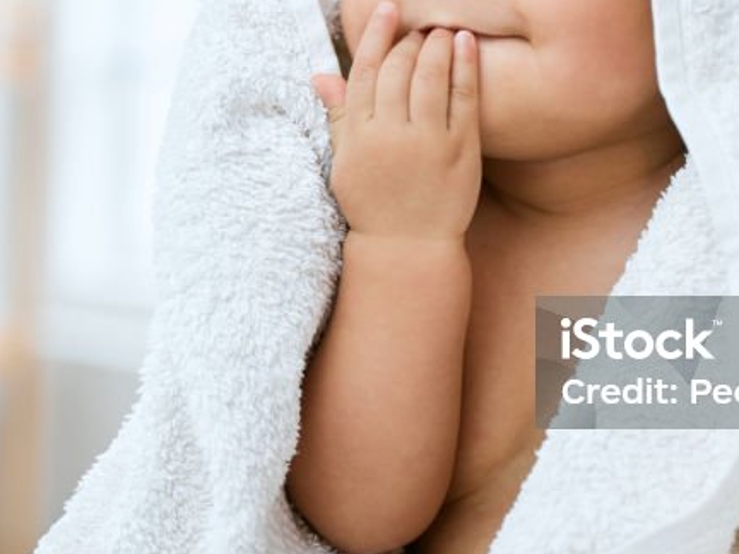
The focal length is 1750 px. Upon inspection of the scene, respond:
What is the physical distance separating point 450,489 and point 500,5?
244mm

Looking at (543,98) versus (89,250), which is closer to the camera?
(543,98)

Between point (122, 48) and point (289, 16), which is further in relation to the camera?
point (122, 48)

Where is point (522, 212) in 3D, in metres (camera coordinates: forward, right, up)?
(0.91, 0.08, 0.03)

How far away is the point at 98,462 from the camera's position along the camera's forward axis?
33.8 inches

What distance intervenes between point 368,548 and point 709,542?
7.0 inches

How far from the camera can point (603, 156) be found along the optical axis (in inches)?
34.6

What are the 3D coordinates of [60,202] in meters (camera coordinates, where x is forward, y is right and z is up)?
(2.49, -0.44, 0.11)

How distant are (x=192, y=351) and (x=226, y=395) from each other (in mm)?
30

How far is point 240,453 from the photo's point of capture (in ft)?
2.59

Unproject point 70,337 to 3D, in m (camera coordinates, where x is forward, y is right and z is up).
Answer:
(2.44, -0.41, -0.08)

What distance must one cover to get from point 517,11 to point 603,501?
23 centimetres

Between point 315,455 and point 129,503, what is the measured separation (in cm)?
9

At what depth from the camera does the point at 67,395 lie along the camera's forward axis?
239 cm

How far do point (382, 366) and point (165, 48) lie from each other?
164cm

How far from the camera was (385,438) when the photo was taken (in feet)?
2.68

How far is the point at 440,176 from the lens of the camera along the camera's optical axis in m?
0.83

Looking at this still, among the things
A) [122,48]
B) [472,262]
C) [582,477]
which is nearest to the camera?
[582,477]

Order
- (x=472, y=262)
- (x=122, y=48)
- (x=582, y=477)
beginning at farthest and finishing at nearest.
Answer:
1. (x=122, y=48)
2. (x=472, y=262)
3. (x=582, y=477)

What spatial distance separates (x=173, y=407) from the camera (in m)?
0.82

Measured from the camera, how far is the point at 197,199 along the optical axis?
2.75 feet

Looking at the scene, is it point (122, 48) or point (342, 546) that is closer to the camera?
point (342, 546)

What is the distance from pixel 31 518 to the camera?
2334mm
